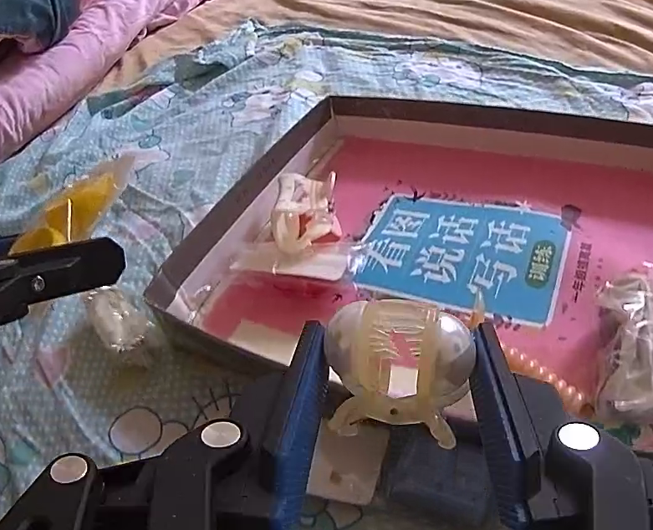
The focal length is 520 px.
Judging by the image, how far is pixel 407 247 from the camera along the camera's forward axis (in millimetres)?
303

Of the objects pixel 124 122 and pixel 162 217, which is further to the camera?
pixel 124 122

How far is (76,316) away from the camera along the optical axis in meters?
0.327

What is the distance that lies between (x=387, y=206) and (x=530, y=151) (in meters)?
0.111

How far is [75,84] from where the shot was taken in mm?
627

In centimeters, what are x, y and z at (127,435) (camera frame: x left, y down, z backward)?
(11.0, 9.3, -25.4)

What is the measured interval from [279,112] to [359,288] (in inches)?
9.20

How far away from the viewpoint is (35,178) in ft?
1.620

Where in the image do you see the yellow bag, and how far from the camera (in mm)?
(69, 214), 195 mm

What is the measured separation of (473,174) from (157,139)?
1.079ft

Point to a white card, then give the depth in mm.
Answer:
(349, 465), 213 mm

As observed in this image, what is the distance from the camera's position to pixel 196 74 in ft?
1.999

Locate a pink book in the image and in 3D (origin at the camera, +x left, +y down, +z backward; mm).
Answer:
(487, 247), at (-93, -9, -286)

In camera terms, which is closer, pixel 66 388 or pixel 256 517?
pixel 256 517

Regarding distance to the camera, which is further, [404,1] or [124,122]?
[404,1]

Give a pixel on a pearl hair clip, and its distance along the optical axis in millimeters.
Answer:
(400, 352), 111 millimeters

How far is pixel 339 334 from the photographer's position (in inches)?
4.58

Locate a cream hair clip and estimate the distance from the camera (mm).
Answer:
(303, 214), 293 mm

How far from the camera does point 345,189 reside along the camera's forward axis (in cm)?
36.3

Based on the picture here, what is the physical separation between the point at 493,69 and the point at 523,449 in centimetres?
45.0

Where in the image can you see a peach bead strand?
(568,393)

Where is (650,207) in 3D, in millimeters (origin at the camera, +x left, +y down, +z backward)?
(-203, -33, -276)

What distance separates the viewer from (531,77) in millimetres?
421
